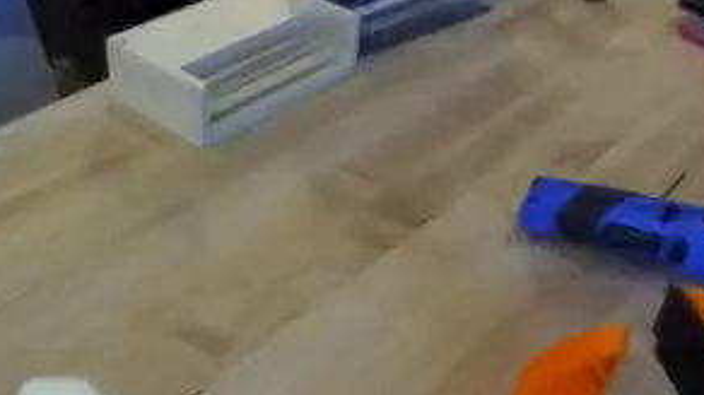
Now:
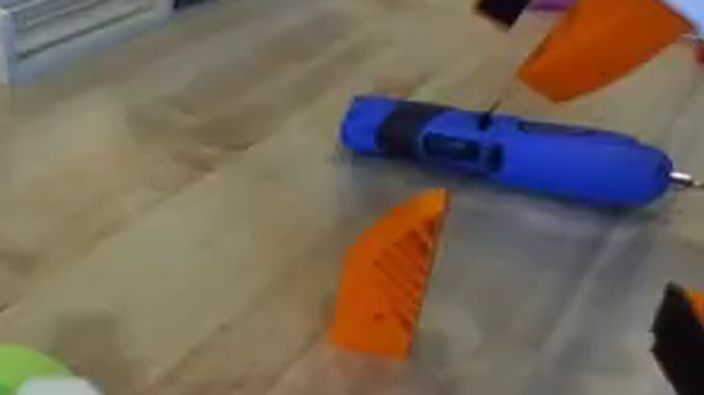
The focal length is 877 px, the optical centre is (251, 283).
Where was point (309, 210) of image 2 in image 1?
[483, 297]
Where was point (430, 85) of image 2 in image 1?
[614, 149]
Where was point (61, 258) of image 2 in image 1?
[249, 342]
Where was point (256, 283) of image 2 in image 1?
[429, 378]
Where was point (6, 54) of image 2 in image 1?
[202, 122]
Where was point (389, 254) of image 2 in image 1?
[563, 383]
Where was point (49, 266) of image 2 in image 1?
[238, 349]
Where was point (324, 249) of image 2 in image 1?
[496, 343]
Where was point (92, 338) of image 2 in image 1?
out of view
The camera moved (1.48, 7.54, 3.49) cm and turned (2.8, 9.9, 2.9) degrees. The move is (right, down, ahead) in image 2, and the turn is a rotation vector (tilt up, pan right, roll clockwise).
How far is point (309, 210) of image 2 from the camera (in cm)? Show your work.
Same point in image 1: (483, 297)
Lens distortion: small
Without the rotation = (483, 297) rotated by (-2.8, -9.9, -2.9) degrees = (328, 331)
Disparity in y = 331 − 210 = 121 px
Pixels from centre = 331 − 283 = 48 px
Depth = (focal length × move down − pixels from centre × move ahead) / disparity = (877 × 7.54 − 48 × 3.49) / 121 = (6612.58 − 167.52) / 121 = 6445.06 / 121 = 53.3 cm
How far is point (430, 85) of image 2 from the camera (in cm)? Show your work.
Same point in image 1: (614, 149)
Lens distortion: small
Without the rotation = (614, 149) rotated by (-2.8, -9.9, -2.9) degrees = (440, 185)
Disparity in y = 185 − 85 = 100 px
Pixels from centre = 185 − 283 = -98 px
Depth = (focal length × move down − pixels from centre × move ahead) / disparity = (877 × 7.54 − (-98) × 3.49) / 100 = (6612.58 − (-342.02)) / 100 = 6954.6 / 100 = 69.5 cm
